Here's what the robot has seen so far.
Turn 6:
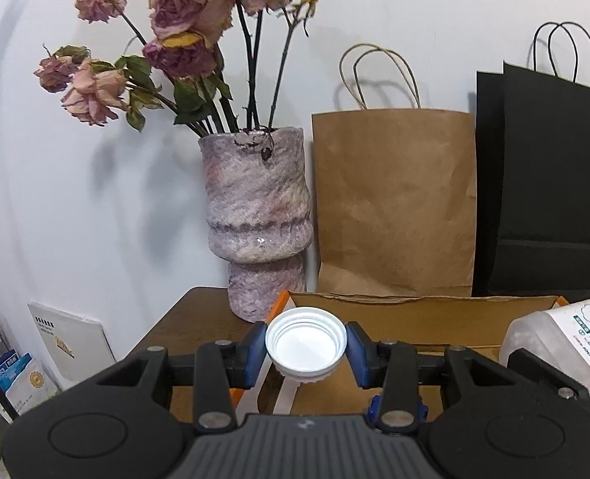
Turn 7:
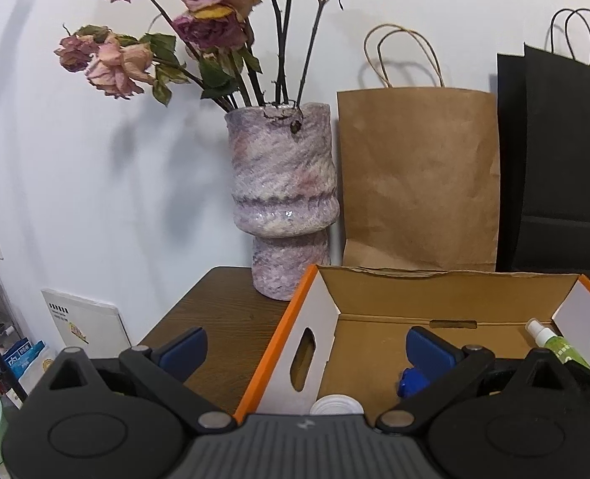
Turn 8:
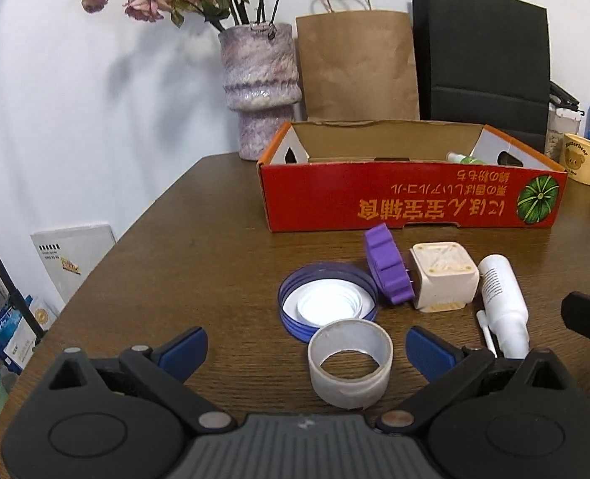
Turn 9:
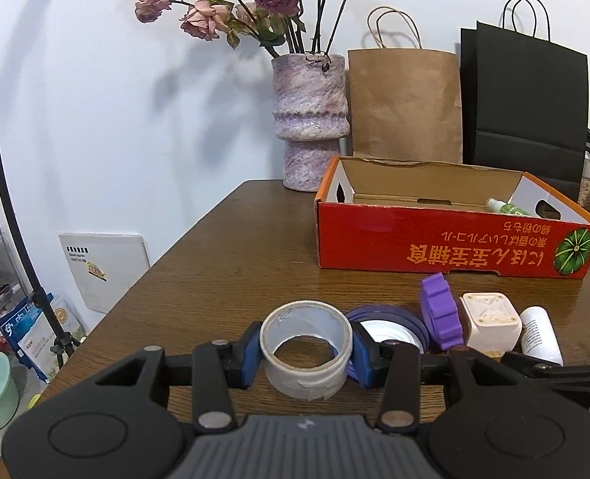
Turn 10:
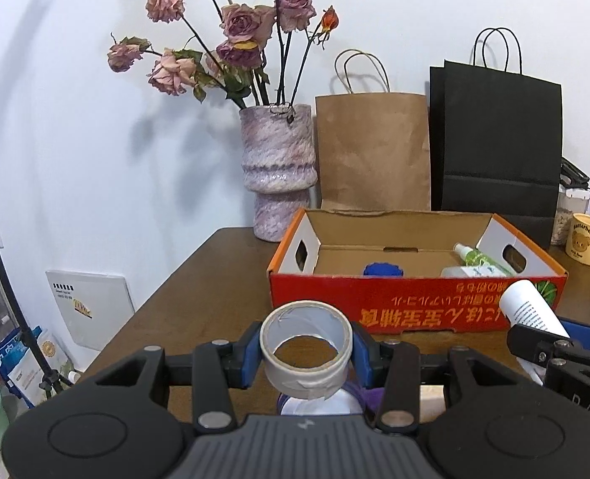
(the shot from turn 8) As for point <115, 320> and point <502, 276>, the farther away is point <115, 320>.
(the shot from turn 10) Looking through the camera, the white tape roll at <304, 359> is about 28.2 centimeters away.
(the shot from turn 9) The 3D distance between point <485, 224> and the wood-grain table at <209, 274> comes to 28.0 centimeters.
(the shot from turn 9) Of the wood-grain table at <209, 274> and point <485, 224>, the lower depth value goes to point <485, 224>.
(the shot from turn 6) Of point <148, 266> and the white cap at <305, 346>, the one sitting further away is point <148, 266>.
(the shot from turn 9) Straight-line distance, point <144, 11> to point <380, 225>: 53.0 centimeters.
